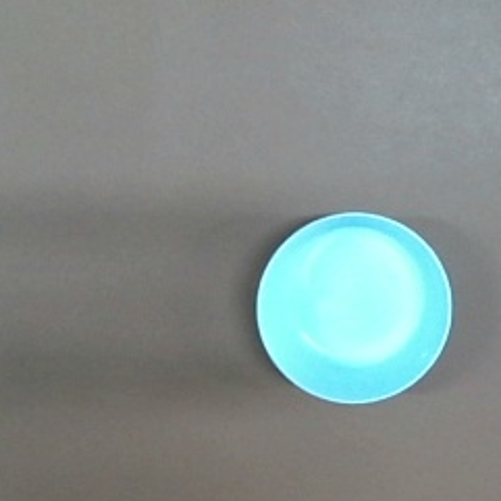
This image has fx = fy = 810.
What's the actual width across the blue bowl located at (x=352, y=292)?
12.2 cm.
